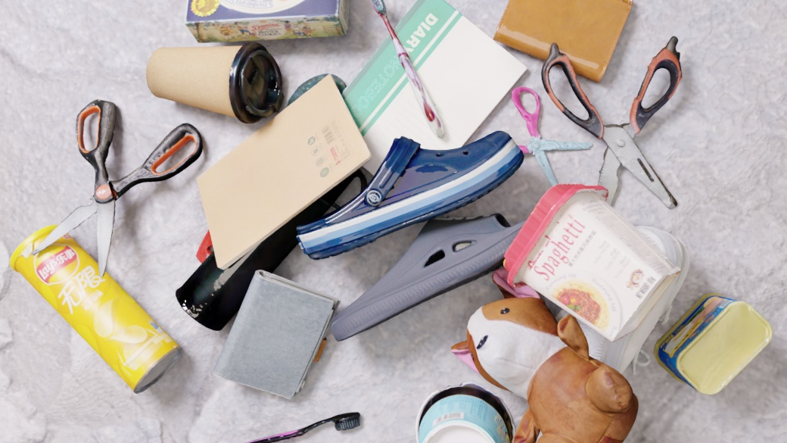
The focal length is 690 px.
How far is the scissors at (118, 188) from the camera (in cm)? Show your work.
Edge pixels: (99, 100), (37, 253)
Actual span across the line of sight ≈ 19.2 cm
Span in the image = √((99 − 37)² + (253 − 100)²) = 165 px
Depth = focal length × actual span / span in the image = 690 × 19.2 / 165 = 80.3 cm
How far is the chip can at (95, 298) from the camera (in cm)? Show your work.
Edge pixels: (28, 237), (162, 374)
Actual span across the line of sight ≈ 22.3 cm
Span in the image = √((162 − 28)² + (374 − 237)²) = 192 px
Depth = focal length × actual span / span in the image = 690 × 22.3 / 192 = 80.1 cm
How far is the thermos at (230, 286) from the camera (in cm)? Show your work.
Edge pixels: (203, 326), (361, 169)
Actual span across the line of sight ≈ 25.3 cm
Span in the image = √((361 − 203)² + (326 − 169)²) = 223 px
Depth = focal length × actual span / span in the image = 690 × 25.3 / 223 = 78.3 cm
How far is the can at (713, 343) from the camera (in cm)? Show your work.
Edge pixels: (749, 304), (676, 378)
Actual span across the line of sight ≈ 10.6 cm
Span in the image = √((749 − 676)² + (378 − 304)²) = 104 px
Depth = focal length × actual span / span in the image = 690 × 10.6 / 104 = 70.3 cm
